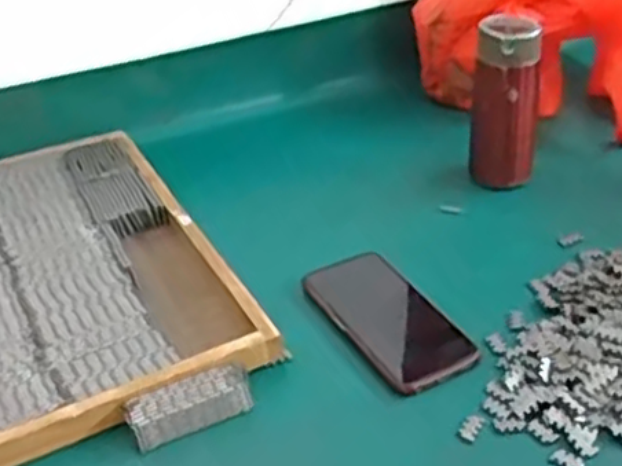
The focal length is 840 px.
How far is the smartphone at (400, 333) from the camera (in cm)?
68.0
